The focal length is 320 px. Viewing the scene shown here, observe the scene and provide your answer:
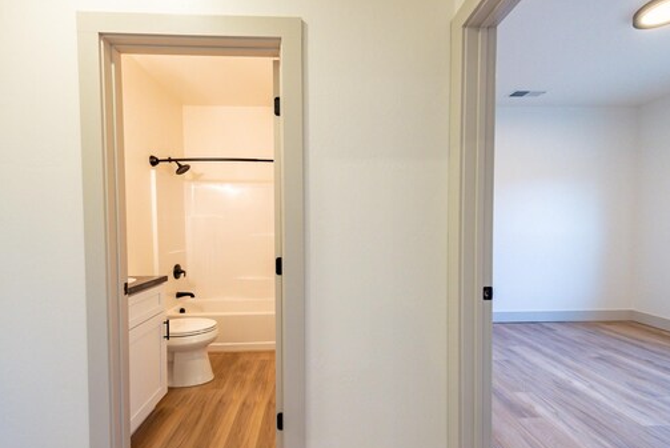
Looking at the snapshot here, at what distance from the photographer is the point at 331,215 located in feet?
4.55

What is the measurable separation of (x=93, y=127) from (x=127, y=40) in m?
0.40

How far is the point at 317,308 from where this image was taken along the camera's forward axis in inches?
54.1

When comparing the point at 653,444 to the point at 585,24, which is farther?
the point at 585,24

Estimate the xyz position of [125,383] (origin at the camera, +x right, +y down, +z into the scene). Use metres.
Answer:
(-0.94, 0.72, 1.35)

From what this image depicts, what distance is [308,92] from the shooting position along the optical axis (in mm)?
1378

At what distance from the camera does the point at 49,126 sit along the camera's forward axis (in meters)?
1.26

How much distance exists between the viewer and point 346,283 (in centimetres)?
139

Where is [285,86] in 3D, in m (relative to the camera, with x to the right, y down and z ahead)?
(-0.21, -0.57, 1.35)

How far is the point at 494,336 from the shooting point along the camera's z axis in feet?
11.2

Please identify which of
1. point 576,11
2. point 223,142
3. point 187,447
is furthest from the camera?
point 223,142

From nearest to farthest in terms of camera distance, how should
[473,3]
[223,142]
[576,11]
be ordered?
[473,3] → [576,11] → [223,142]

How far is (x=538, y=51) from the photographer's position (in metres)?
2.66

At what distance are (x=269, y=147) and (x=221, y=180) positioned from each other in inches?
24.8

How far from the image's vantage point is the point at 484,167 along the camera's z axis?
52.0 inches

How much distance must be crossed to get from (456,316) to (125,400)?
150cm

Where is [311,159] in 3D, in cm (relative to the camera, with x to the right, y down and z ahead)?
(-11, -27, 138)

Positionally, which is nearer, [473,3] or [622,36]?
[473,3]

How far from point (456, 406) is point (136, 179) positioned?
253 cm

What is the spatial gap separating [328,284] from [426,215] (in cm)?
53

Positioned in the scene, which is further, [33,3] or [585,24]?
[585,24]

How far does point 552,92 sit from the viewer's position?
3.54m

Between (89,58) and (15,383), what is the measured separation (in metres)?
1.37
